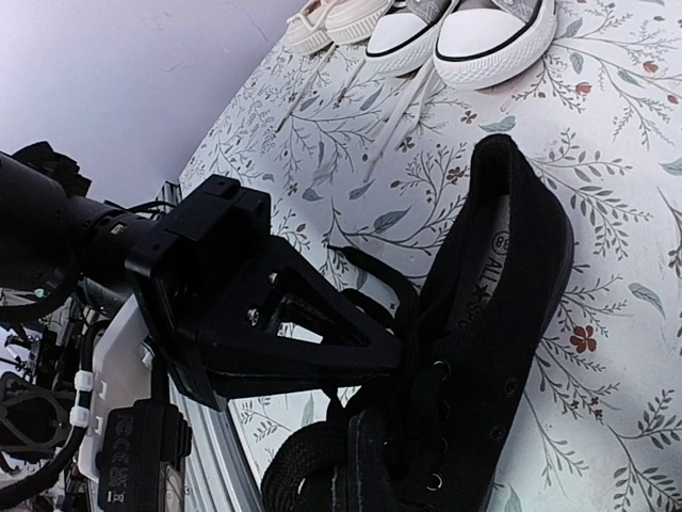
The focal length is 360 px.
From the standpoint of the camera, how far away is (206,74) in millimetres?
628

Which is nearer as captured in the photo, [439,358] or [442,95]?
[439,358]

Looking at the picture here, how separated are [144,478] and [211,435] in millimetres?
262

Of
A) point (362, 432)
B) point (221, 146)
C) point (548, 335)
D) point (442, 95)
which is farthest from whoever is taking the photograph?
point (221, 146)

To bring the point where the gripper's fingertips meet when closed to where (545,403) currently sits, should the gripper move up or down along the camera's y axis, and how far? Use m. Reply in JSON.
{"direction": "down", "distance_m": 0.021}

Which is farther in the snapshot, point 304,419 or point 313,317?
point 304,419

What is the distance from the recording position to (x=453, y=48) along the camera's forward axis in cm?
21.4

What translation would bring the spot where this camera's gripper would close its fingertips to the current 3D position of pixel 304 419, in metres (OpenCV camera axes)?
(-0.029, 0.067, 0.150)

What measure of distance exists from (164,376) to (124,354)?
0.064ft

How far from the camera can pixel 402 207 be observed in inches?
10.10

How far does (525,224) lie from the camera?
131mm

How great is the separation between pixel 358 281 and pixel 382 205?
0.196 ft

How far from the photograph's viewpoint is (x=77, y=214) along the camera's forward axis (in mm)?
146

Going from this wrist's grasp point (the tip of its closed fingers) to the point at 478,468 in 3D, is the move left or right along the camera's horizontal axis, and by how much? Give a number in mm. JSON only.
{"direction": "right", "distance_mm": 55}

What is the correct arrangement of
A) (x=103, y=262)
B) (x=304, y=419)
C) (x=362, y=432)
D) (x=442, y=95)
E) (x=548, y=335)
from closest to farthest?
(x=362, y=432), (x=103, y=262), (x=548, y=335), (x=304, y=419), (x=442, y=95)

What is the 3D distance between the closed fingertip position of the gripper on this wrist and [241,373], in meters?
0.058

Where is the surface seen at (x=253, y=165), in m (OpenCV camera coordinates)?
(-0.114, -0.111, 0.443)

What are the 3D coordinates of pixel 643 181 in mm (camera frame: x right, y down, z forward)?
(162, -39, 147)

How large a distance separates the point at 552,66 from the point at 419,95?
0.115m

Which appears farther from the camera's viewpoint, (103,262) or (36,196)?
(103,262)

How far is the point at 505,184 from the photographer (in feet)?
0.500

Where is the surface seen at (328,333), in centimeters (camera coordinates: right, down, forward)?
(-0.6, 3.7, 16.5)

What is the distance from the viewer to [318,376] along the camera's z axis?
13.9 cm

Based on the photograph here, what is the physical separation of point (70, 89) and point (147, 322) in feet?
2.227

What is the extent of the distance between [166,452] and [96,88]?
2.339ft

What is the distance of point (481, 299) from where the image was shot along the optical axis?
0.175 meters

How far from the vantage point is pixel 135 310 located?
0.118 m
